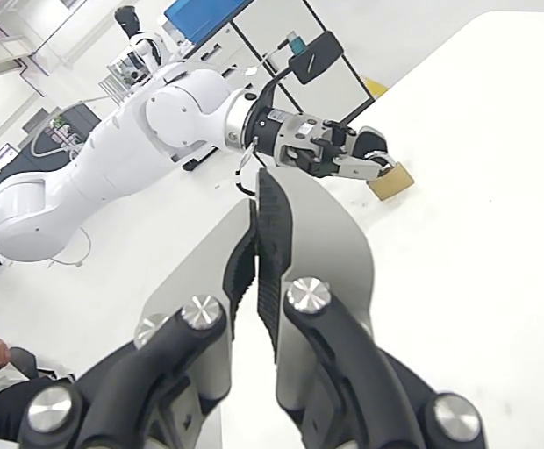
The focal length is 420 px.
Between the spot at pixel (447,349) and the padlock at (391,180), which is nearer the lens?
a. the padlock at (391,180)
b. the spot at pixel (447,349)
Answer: b. the spot at pixel (447,349)
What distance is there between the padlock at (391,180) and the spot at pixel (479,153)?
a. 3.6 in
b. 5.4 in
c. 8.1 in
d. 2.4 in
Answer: a. 3.6 in
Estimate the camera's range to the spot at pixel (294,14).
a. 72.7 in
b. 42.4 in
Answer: a. 72.7 in
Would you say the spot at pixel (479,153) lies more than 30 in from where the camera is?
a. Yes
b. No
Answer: b. No
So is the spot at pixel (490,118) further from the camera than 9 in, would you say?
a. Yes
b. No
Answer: a. Yes
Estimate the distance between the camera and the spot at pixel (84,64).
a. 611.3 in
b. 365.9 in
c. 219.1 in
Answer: c. 219.1 in
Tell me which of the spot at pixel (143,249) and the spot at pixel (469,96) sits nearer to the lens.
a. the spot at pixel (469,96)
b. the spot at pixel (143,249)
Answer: a. the spot at pixel (469,96)
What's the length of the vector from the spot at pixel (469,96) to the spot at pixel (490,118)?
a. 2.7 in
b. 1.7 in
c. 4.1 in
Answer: a. 2.7 in
